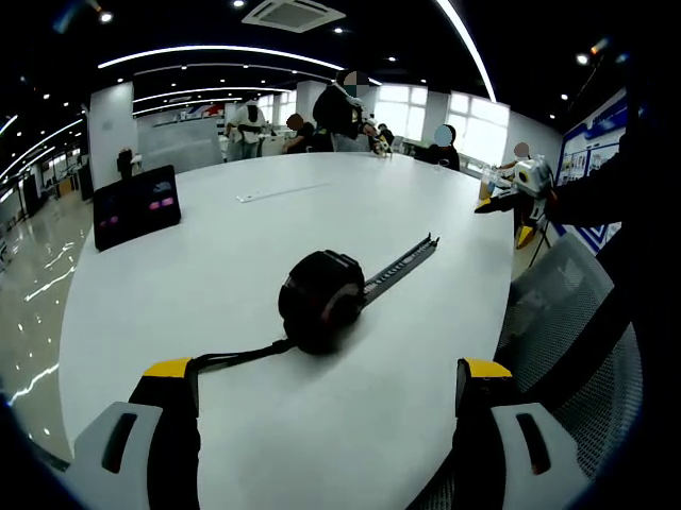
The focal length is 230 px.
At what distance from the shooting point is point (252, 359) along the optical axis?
0.189 metres

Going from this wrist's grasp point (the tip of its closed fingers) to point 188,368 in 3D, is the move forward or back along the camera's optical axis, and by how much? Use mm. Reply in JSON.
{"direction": "back", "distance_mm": 36}

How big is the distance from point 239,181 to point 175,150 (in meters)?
0.554

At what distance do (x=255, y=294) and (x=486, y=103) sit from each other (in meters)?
6.067

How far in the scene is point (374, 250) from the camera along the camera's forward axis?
0.386 m

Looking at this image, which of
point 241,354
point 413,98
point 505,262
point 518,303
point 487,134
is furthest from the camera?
point 413,98

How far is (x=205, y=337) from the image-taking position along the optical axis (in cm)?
20.2

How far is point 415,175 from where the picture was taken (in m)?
1.058

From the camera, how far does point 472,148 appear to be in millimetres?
4159

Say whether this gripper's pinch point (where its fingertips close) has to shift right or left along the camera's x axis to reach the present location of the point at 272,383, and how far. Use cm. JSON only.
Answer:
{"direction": "left", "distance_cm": 5.8}

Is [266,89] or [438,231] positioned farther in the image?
[266,89]

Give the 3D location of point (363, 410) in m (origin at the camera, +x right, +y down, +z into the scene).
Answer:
(0.025, 0.131, 0.160)

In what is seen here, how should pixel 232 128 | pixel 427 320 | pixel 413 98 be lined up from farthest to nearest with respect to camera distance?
pixel 413 98, pixel 232 128, pixel 427 320

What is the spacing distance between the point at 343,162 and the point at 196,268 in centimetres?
102.4

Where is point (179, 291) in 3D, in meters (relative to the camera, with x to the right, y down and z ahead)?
(-0.210, 0.045, 0.250)

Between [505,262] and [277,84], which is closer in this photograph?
[505,262]

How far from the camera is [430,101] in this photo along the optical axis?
4274 mm

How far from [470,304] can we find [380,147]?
1.558 meters

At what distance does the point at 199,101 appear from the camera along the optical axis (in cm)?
450.2

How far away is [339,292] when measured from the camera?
0.603ft

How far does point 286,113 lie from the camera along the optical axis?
555.5cm

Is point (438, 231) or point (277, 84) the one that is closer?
point (438, 231)

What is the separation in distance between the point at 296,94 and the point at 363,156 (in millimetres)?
5691

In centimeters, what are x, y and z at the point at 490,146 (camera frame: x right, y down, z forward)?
(362.3, -262.2, 384.1)

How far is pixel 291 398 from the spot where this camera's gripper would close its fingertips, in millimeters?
87

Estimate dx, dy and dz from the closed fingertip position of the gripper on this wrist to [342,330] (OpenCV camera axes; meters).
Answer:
(0.004, 0.020, 0.119)

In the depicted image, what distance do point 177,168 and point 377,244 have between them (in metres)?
1.051
